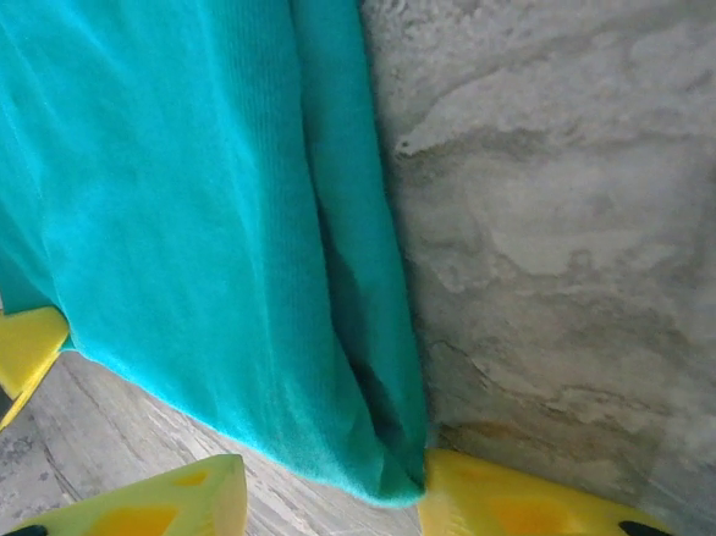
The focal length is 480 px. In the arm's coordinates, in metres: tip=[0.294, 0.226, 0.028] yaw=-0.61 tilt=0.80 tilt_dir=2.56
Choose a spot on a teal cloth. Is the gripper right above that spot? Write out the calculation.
Teal cloth: pixel (169, 158)
Where the gripper would land: (377, 438)
Offset right in the picture ≈ -0.051 m
Offset up in the picture ≈ 0.055 m
Picture right, in the arm's axes = (cos(yaw), sin(yaw)) = (cos(-0.61), sin(-0.61)) = (0.820, -0.573)
Picture up, in the arm's axes = (-sin(yaw), cos(yaw)) = (0.573, 0.820)
Move = offset right × picture right + offset up × picture up = -0.051 × (0.820, -0.573) + 0.055 × (0.573, 0.820) = (-0.010, 0.074) m
New position = tip + move = (0.294, 0.226) + (-0.010, 0.074) = (0.284, 0.300) m
Distance to move = √((-0.010)² + 0.074²) = 0.075 m
Lined up (within 0.02 m)? 0.075 ≥ 0.02, so no
